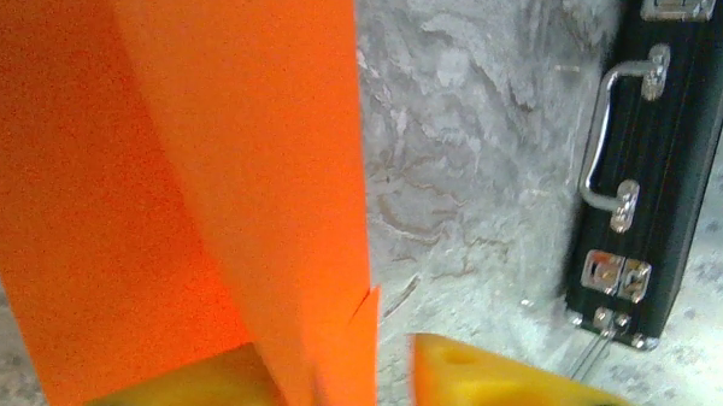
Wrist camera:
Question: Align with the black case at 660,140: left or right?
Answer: right

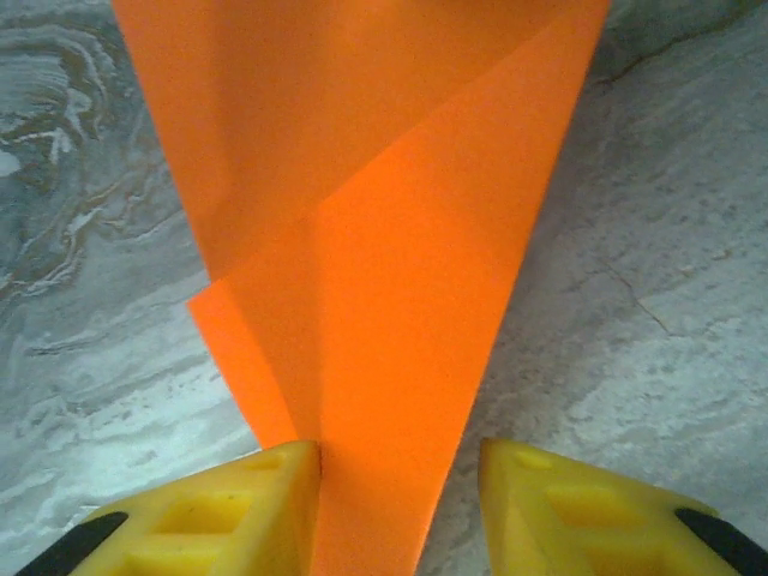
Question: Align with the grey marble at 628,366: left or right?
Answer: right

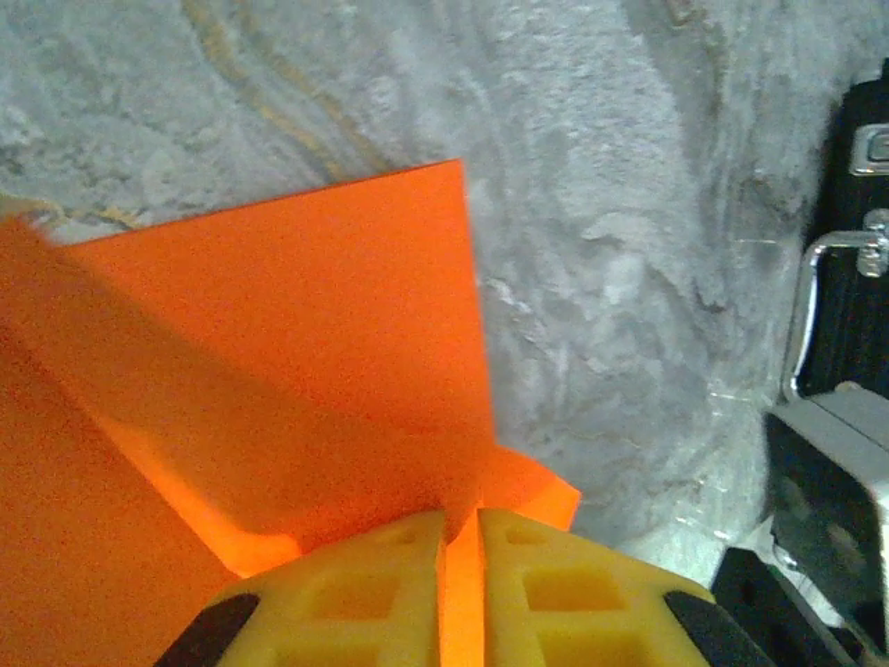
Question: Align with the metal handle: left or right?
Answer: right

